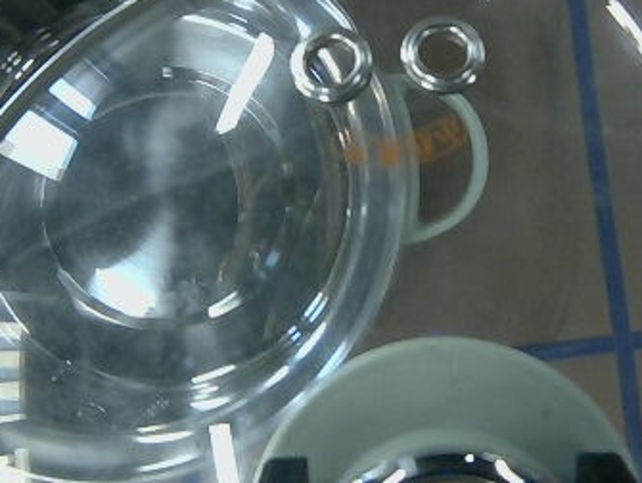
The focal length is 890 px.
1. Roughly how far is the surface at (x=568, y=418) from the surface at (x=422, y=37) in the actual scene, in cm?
10.2 centimeters
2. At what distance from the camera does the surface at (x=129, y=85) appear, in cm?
20.4 centimeters
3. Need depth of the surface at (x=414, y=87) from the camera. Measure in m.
0.231 meters
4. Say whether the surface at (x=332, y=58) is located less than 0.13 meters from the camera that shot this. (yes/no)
no
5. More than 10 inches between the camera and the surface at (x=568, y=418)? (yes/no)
no
